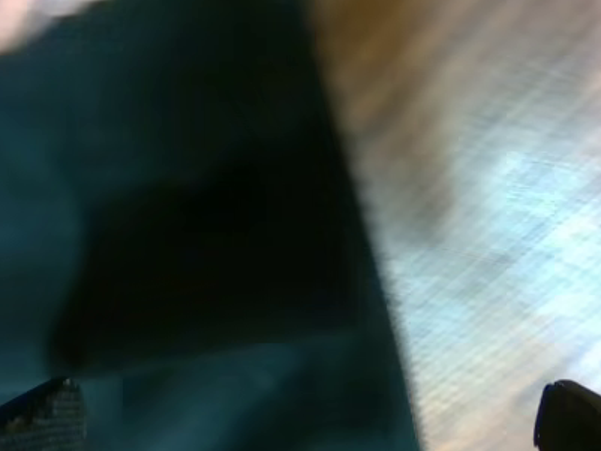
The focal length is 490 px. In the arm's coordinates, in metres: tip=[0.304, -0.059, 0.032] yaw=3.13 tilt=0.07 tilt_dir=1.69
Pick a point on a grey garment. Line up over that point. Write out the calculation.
Grey garment: at (99, 231)
Spot straight below the gripper: (309, 284)
Offset right in the picture ≈ -0.053 m
Offset up in the picture ≈ 0.015 m
Picture right, in the arm's axes = (cos(yaw), sin(yaw)) = (cos(3.13), sin(3.13)) = (-1.000, 0.012)
Picture up, in the arm's axes = (-sin(yaw), cos(yaw)) = (-0.012, -1.000)
Move = offset right × picture right + offset up × picture up = -0.053 × (-1.000, 0.012) + 0.015 × (-0.012, -1.000) = (0.053, -0.016) m
Target = tip + move = (0.304, -0.059) + (0.053, -0.016) = (0.357, -0.075) m
Distance to move = √(0.053² + (-0.016)²) = 0.055 m
Already lined up (within 0.02 m)? 0.055 ≥ 0.02, so no
